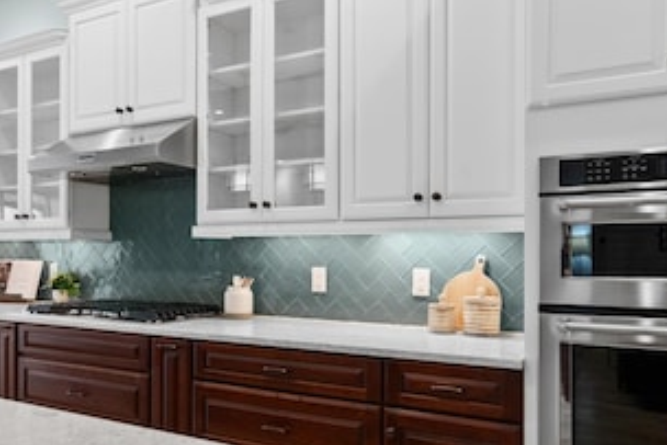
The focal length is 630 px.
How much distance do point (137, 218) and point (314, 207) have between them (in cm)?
141

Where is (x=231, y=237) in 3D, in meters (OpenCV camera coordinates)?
(-0.54, 0.08, 3.23)

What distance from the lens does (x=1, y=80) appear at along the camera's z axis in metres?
3.89

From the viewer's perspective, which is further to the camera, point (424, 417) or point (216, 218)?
point (216, 218)

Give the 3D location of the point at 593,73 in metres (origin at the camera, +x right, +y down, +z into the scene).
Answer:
(0.78, -0.45, 2.03)

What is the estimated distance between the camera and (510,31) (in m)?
2.42

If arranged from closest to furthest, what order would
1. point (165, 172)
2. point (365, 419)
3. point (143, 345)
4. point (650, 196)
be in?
1. point (650, 196)
2. point (365, 419)
3. point (143, 345)
4. point (165, 172)

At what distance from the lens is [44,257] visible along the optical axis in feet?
13.3

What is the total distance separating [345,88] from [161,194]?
141 centimetres

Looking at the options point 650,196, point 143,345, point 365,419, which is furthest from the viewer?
point 143,345

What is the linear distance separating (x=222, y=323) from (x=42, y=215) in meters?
1.50

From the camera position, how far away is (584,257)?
2.01 meters

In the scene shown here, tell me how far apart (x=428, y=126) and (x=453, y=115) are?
10cm

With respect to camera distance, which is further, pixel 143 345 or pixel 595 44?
pixel 143 345

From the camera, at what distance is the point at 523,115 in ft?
7.63

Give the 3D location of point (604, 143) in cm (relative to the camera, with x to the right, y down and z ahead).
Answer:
(81, -23, 201)

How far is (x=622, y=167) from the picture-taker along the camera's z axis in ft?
6.46

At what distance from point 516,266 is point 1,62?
3270mm

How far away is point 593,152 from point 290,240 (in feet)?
5.13

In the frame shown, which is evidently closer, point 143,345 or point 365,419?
point 365,419

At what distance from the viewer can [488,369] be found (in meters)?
2.11

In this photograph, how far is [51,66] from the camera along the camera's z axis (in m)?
3.69

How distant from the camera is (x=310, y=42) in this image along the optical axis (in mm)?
2873
